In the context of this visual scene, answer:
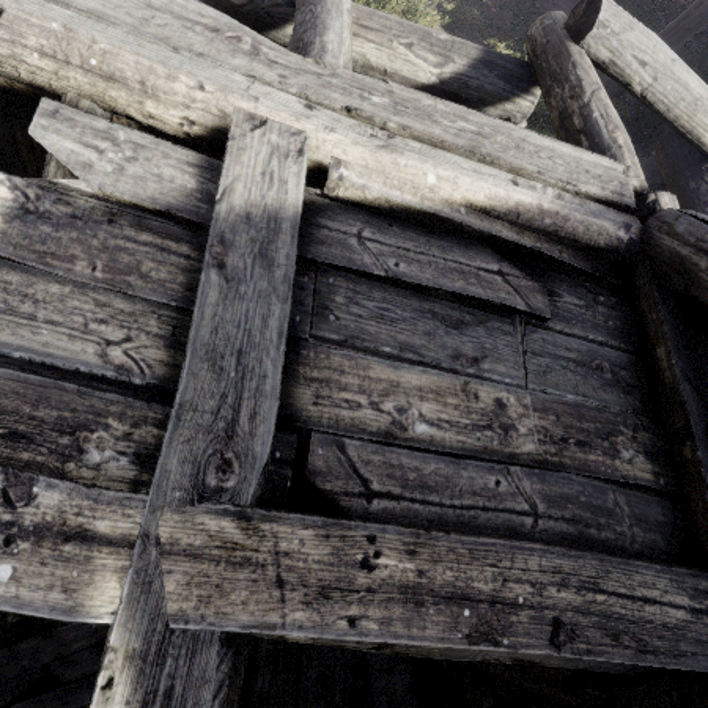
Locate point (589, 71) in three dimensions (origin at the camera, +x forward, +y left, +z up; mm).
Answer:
(4192, -1844, 2244)

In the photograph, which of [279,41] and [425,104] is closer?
[425,104]

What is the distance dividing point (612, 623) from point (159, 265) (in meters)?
2.33

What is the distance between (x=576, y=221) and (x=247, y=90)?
1.95 m

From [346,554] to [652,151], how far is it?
439 inches

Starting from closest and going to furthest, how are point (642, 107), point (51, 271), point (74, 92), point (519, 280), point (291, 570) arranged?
1. point (291, 570)
2. point (51, 271)
3. point (74, 92)
4. point (519, 280)
5. point (642, 107)

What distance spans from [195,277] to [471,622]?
1738 mm

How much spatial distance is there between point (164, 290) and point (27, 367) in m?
0.60

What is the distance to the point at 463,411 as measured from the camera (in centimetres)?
240

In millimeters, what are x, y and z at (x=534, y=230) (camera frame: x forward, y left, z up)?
(2997, -1017, 708)

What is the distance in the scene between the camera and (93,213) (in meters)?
2.09

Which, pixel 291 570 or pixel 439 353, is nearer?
pixel 291 570

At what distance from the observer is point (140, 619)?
58.2 inches

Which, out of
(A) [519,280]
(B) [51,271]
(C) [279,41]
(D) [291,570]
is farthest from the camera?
(C) [279,41]

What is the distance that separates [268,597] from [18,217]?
1.76 meters

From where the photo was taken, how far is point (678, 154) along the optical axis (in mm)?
5885

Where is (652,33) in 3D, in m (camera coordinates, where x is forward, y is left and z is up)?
(4.44, -2.45, 2.67)

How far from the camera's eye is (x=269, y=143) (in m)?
2.38

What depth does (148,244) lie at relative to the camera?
83.9 inches

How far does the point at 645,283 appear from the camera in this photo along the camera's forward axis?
10.2 ft

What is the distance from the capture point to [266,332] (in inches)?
79.3

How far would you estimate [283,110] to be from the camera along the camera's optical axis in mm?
2465
